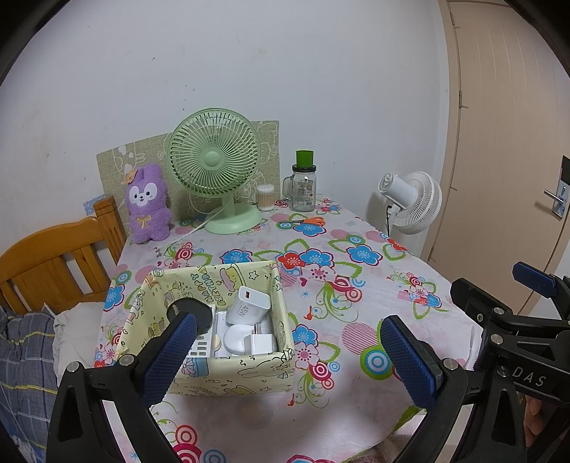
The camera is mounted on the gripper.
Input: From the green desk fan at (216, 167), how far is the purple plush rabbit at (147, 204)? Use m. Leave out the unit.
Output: 0.238
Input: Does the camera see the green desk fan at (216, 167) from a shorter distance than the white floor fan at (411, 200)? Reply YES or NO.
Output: YES
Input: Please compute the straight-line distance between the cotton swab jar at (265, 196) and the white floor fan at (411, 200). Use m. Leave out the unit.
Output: 0.589
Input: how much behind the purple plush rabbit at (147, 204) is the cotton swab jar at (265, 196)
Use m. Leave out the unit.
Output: 0.168
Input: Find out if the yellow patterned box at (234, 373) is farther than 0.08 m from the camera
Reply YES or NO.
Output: YES
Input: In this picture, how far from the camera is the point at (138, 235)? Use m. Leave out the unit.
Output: 0.526
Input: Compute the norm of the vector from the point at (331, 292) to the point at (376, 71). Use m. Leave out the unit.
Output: 0.891
